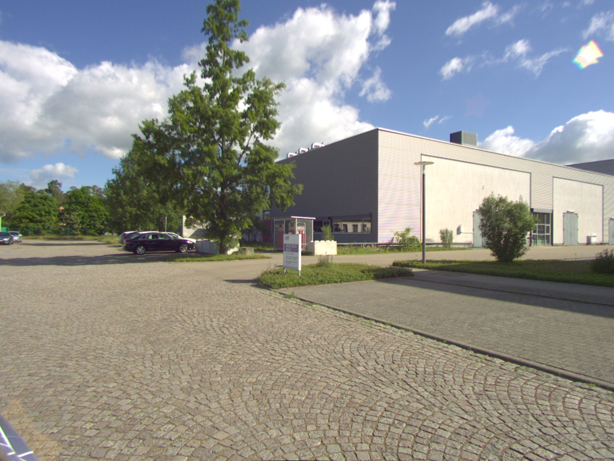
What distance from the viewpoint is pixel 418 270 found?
13.2 meters

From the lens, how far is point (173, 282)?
420 inches

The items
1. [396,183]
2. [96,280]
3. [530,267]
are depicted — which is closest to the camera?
[96,280]

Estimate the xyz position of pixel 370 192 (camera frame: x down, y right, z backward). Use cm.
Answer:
(-270, 469, -2820)

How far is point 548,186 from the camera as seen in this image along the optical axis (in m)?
41.0

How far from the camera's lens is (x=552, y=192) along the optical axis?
4133cm

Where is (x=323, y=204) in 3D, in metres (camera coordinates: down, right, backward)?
(-2.16, 1.42, -33.17)

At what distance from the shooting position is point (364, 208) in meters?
28.7

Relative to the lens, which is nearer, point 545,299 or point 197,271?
point 545,299

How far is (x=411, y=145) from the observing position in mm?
29458

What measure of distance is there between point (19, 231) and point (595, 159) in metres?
105

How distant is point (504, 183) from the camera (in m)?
36.6

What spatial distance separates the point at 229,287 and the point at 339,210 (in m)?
22.5

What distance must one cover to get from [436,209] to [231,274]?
23003mm

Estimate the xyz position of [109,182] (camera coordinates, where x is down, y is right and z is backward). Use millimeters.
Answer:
(-5108, -21798, -41674)

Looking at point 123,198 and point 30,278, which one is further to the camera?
point 123,198

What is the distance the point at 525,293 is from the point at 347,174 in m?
22.8

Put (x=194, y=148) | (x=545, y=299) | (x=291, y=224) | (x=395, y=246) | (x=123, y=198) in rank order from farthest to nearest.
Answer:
(x=123, y=198) → (x=395, y=246) → (x=291, y=224) → (x=194, y=148) → (x=545, y=299)

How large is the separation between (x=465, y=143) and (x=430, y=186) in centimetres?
776

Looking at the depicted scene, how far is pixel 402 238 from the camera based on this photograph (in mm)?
26472

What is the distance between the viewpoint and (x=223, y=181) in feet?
66.9

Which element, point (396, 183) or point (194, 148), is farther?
point (396, 183)

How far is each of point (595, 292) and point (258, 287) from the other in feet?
24.5
